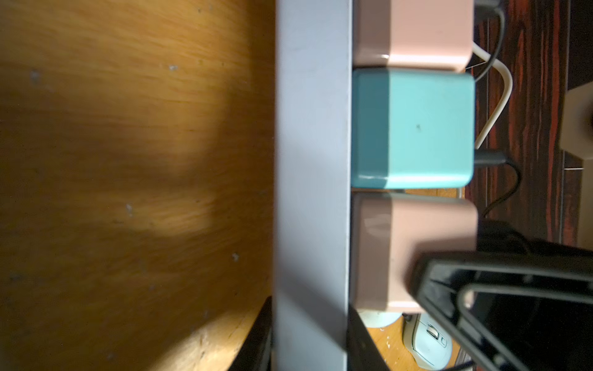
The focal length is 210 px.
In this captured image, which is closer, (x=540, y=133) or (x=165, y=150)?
(x=165, y=150)

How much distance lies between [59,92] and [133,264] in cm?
5.6

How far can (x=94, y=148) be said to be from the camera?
6.8 cm

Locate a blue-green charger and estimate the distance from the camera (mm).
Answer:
[414, 128], 70 mm

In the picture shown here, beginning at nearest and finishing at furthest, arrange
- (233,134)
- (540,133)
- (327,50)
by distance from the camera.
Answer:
(327,50), (233,134), (540,133)

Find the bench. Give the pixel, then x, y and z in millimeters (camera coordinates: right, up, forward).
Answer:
[128,160], at (-62, 9, 73)

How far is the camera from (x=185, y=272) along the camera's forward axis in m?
0.087

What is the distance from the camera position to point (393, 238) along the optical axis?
3.08 inches

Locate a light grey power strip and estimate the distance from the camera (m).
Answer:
[311,160], 0.064 m

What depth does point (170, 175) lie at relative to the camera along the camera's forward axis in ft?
0.271

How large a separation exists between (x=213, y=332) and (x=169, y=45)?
0.380 ft

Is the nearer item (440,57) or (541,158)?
(440,57)

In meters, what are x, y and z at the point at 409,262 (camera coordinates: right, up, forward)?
(0.040, -0.026, 0.079)

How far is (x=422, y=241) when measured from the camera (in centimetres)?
7.9

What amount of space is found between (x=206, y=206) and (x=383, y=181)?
2.91 inches

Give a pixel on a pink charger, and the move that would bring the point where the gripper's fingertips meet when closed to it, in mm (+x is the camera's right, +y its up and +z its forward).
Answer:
[385, 243], offset (30, 31, -17)

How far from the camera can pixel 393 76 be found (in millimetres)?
69

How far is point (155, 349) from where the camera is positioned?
0.081 metres

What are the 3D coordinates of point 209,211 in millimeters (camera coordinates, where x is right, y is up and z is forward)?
(-42, -10, 93)

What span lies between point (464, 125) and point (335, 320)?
74 mm

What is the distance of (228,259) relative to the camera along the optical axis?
0.327ft
